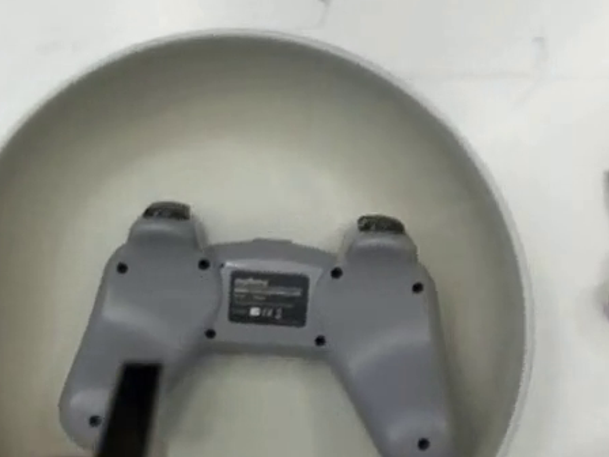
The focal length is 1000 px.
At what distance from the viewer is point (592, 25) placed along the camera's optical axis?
1.381 ft

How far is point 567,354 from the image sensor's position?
1.387 ft

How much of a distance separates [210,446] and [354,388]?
0.248 feet

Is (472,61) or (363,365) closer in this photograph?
(363,365)

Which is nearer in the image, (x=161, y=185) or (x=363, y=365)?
(x=363, y=365)

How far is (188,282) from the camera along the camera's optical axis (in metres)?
0.377

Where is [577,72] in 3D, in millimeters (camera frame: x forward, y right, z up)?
(421, 111, 63)

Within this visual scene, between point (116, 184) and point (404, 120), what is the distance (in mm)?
120

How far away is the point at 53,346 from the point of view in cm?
40.6

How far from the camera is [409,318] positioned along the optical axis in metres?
0.377

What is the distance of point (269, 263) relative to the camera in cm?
38.2

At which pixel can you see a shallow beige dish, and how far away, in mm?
[246, 139], 409 mm

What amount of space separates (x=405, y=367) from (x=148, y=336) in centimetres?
9.7

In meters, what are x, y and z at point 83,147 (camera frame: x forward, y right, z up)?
(0.394, -0.088, 0.032)

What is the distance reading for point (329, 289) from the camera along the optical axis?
38.1 centimetres

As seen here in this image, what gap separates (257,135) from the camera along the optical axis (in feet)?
1.341

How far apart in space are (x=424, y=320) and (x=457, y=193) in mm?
52

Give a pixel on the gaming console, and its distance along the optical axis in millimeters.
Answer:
[265,302], 382 millimeters

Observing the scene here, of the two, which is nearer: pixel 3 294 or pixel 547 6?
pixel 3 294
